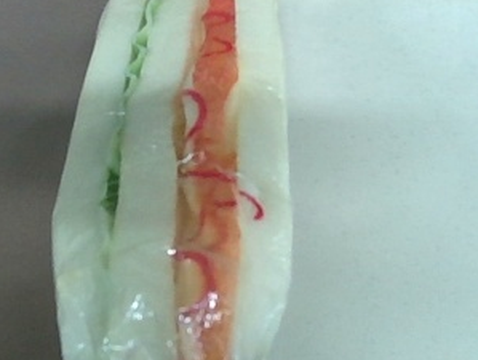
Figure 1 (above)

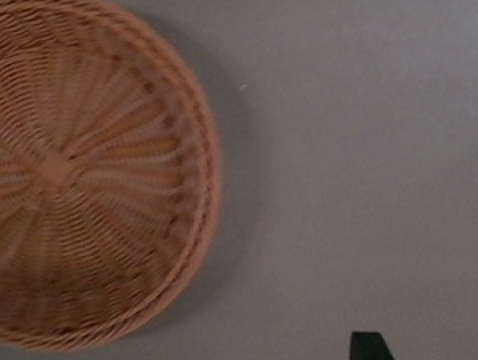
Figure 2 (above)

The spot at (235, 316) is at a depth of 21.9 inches.
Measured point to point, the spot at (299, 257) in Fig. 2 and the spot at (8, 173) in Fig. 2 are 10.5 inches apart.
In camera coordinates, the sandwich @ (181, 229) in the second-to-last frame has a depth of 4.7 inches.
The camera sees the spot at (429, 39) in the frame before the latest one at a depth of 8.6 inches.
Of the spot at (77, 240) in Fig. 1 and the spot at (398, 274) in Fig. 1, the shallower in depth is the spot at (77, 240) in Fig. 1.
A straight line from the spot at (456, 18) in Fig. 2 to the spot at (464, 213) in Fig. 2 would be 6.5 inches long.
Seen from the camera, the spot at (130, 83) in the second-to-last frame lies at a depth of 5.7 inches.
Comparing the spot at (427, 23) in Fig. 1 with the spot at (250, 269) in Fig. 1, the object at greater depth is the spot at (427, 23) in Fig. 1.
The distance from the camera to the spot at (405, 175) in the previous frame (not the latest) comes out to 9.0 inches.
